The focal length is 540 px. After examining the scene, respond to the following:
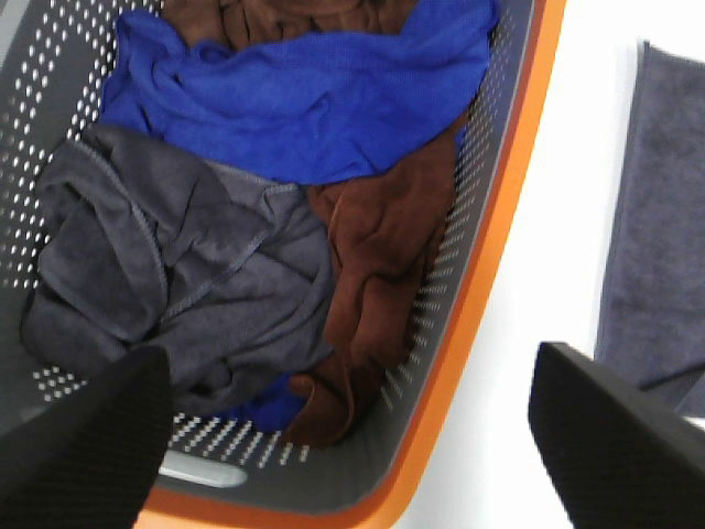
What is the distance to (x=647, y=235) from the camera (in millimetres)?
427

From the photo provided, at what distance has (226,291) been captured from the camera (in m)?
0.374

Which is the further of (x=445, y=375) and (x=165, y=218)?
(x=165, y=218)

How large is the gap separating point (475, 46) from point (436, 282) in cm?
15.9

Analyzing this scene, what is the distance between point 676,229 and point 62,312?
0.446 m

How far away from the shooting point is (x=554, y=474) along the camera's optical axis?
11.1 cm

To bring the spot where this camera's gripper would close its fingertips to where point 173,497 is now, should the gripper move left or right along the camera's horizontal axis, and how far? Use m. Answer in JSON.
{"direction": "left", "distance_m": 0.076}

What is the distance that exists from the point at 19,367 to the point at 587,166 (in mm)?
419

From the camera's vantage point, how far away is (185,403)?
1.099 ft

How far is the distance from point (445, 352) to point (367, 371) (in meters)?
0.122

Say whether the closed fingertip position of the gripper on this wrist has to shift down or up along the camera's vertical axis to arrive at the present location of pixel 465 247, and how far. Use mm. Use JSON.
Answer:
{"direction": "up", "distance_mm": 28}

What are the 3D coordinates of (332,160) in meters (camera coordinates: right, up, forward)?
(-0.013, 0.057, 0.387)

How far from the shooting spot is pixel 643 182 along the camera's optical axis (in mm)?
432

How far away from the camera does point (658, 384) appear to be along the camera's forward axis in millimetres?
411

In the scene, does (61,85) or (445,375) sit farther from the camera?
(61,85)

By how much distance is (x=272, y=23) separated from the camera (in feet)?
1.256

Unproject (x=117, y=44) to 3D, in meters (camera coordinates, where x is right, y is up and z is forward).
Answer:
(-0.157, 0.132, 0.371)

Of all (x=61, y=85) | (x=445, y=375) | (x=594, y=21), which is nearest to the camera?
(x=445, y=375)

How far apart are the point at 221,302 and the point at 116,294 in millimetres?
66

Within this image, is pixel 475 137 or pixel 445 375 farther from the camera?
pixel 475 137

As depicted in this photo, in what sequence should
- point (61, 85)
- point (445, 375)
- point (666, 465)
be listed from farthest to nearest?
1. point (61, 85)
2. point (445, 375)
3. point (666, 465)

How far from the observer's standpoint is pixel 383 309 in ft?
1.030

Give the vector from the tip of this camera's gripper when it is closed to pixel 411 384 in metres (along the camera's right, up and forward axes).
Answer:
(0.030, -0.038, 0.143)

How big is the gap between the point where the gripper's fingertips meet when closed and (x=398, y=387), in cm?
18.4

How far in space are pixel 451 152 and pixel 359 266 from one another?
102mm

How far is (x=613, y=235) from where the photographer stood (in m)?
0.427

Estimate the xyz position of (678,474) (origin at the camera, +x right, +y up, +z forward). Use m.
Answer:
(0.043, -0.031, 0.072)
